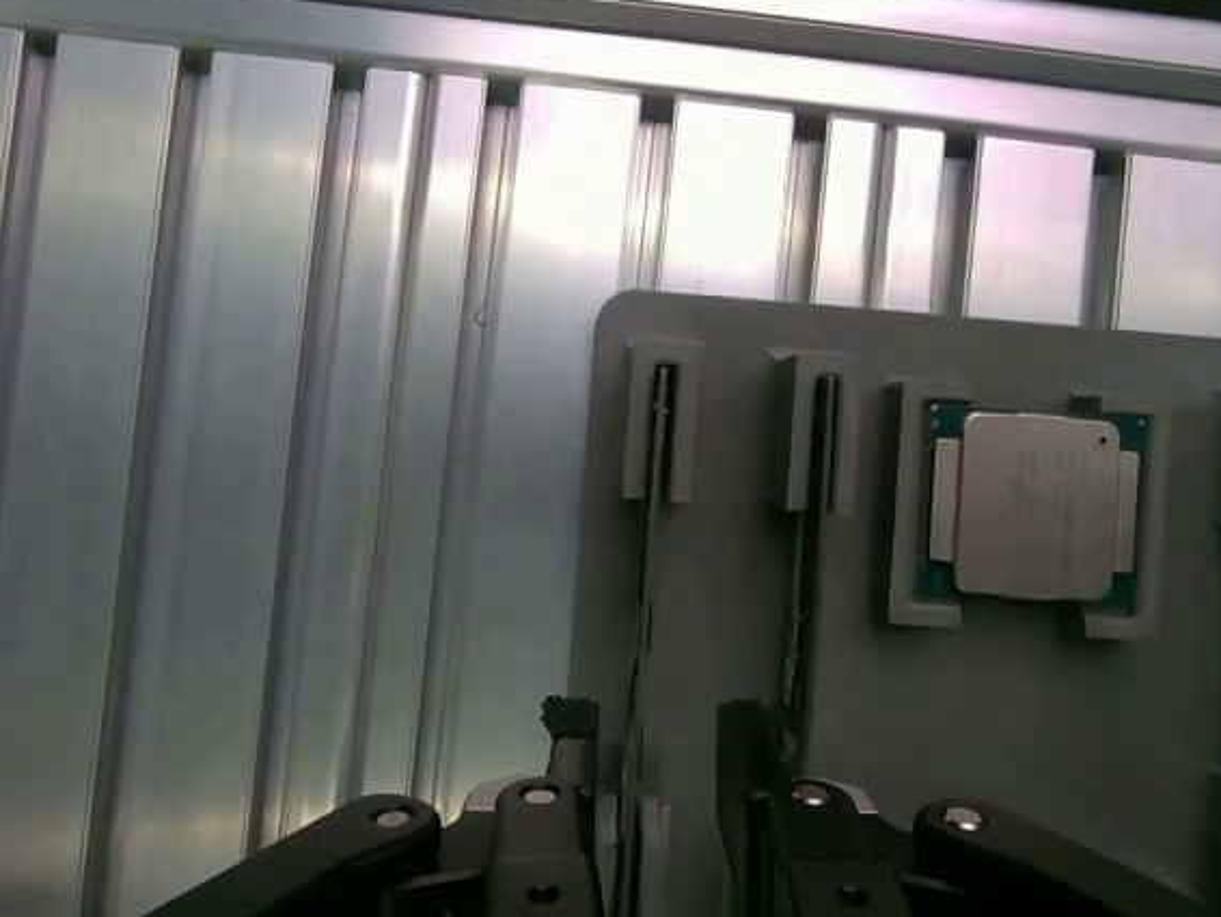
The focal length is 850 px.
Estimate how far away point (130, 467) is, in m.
0.212
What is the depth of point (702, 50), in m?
0.219
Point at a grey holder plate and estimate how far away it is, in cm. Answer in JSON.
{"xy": [1090, 734], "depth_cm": 20.9}
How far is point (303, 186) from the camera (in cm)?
21.5
